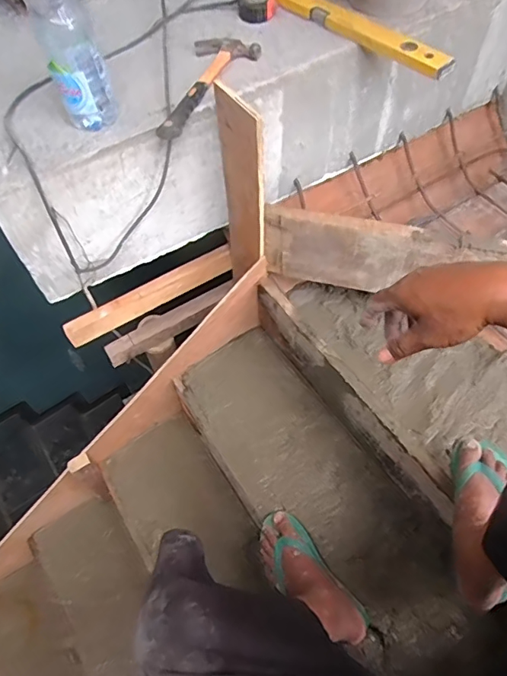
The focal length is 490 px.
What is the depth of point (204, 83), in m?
0.886
